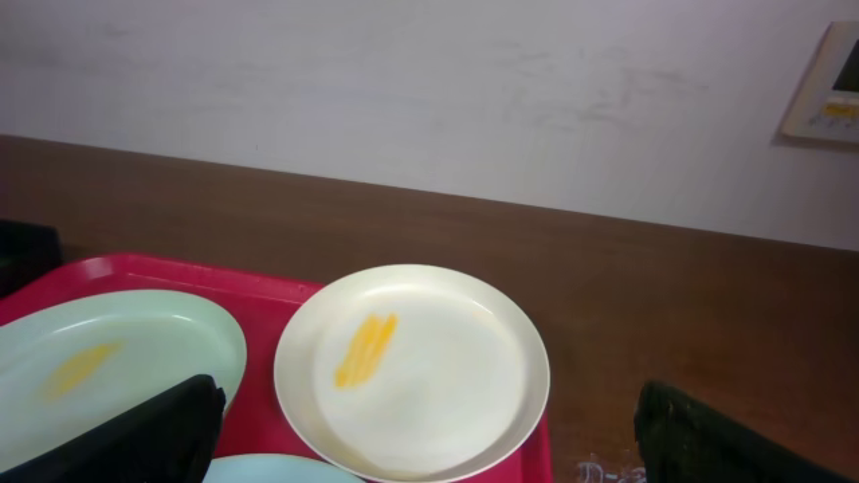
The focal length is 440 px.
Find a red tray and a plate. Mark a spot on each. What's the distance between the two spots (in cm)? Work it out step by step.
Red tray: pixel (258, 297), depth: about 38.2 cm
Plate: pixel (412, 361), depth: about 31.9 cm
Offset across the image: about 14.3 cm
Depth offset = 38.2 - 31.9 = 6.3 cm
Total distance = sqrt(offset across the image^2 + depth offset^2) = sqrt(14.3^2 + 6.3^2) = 15.6 cm
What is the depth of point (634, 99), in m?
0.54
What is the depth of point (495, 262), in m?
0.47
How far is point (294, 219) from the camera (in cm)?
52.0
